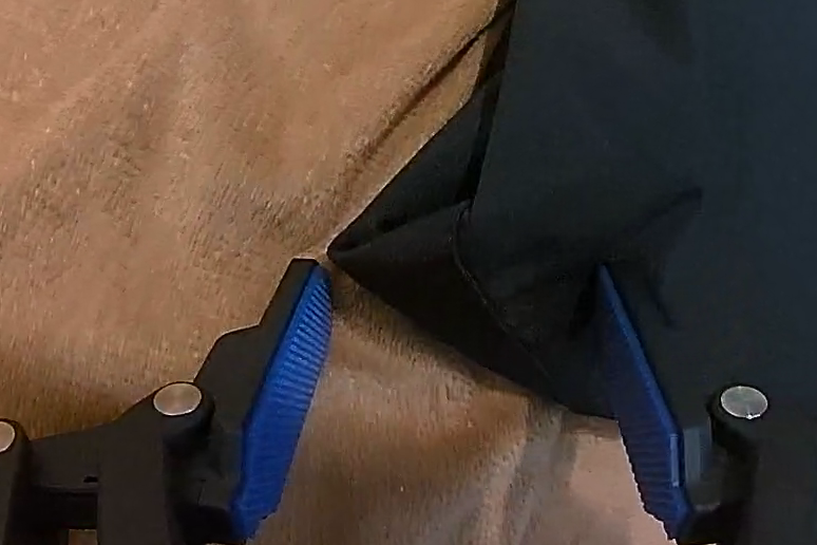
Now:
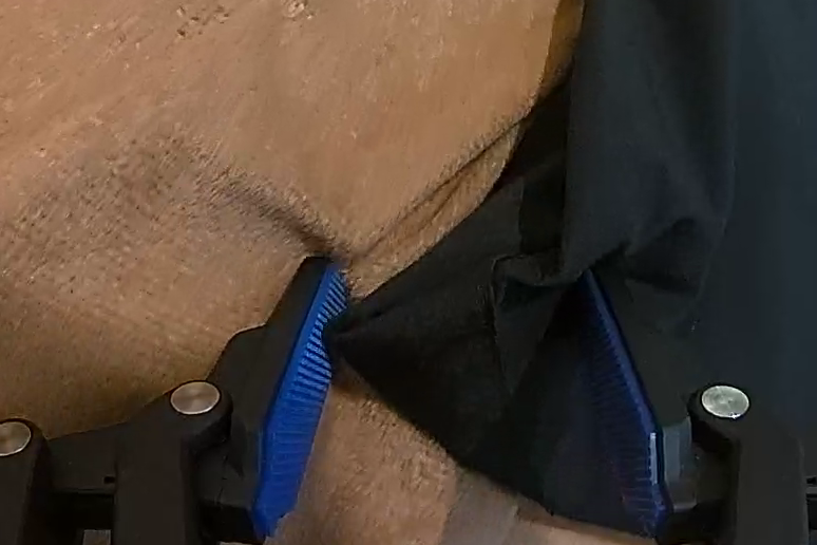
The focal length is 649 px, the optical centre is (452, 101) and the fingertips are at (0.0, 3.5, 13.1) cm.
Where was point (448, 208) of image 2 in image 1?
[431, 114]
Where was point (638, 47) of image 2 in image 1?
out of view
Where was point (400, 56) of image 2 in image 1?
out of view
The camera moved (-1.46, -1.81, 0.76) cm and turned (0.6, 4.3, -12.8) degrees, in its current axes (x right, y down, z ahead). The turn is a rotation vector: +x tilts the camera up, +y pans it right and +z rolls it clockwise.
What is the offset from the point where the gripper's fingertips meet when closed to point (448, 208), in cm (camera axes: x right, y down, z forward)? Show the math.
In image 1: (431, 114)
Lens distortion: small
Without the rotation = (431, 114) rotated by (-0.6, -4.3, 12.8) degrees = (379, 110)
Parallax in y = 110 - 208 = -98 px
Pixels from centre = 110 - 101 = 9 px
Depth = (focal length * move down - pixels from centre * move ahead) / parallax = (649 * (-1.81) - 9 * 0.76) / (-98) = (-1174.69 - 6.84) / (-98) = -1181.53 / (-98) = 12.1 cm
Right of the camera = (x - centre x) * depth / focal length = (448 - 452) * 12.1 / 649 = -0.1 cm
Down from the camera = (y - centre y) * depth / focal length = (208 - 101) * 12.1 / 649 = 2.0 cm
From the fingertips = (right, down, depth) - fingertips = (-0.1, 2.0, 12.1) - (0.0, 3.5, 13.1) = (-0.1, -1.5, -1.0) cm
Between the fingers? maybe
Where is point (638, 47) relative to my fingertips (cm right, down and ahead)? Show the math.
In image 1: out of view, so can't triangulate
Depth: about 13.6 cm
Right of the camera = (x - centre x) * depth / focal length = (638 - 452) * 13.6 / 649 = 3.9 cm
Down from the camera = (y - centre y) * depth / focal length = (47 - 101) * 13.6 / 649 = -1.1 cm
From the fingertips = (right, down, depth) - fingertips = (3.9, -1.1, 13.6) - (0.0, 3.5, 13.1) = (3.9, -4.6, 0.5) cm
Between the fingers? no
